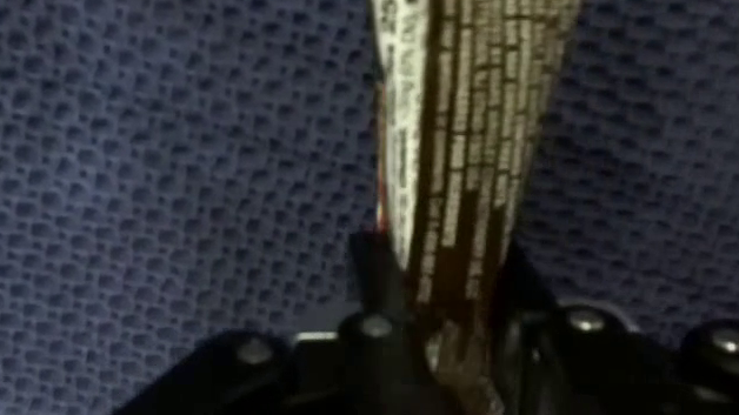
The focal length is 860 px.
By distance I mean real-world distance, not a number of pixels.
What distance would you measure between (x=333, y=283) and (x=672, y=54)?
0.080 meters

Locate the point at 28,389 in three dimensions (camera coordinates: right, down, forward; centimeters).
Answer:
(-7.5, 4.0, 18.3)

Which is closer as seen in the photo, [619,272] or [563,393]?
[563,393]

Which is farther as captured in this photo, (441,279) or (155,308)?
(155,308)

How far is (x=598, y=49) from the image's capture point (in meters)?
0.169

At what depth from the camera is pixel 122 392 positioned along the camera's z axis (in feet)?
0.611

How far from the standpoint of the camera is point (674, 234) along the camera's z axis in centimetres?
18.6

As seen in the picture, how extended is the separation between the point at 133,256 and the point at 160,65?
0.041 m

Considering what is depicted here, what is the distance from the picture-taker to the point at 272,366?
11.7 cm

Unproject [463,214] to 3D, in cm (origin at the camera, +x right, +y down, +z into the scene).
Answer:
(1.4, 0.1, 13.7)

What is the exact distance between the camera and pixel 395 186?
13.8cm

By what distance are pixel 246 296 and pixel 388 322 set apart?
6.3 cm

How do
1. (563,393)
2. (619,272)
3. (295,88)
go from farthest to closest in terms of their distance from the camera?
(619,272), (295,88), (563,393)

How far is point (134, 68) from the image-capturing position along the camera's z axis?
0.159m

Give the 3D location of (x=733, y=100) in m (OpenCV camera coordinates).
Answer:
(0.070, -0.021, 0.175)

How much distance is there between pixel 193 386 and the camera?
0.110 meters

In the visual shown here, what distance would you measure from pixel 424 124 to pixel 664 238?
0.080 m

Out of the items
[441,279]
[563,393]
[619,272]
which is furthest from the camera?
[619,272]

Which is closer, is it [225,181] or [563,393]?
[563,393]

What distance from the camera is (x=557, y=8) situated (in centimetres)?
12.4

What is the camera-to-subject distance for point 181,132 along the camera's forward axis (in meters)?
0.164

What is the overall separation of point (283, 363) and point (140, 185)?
0.065 metres
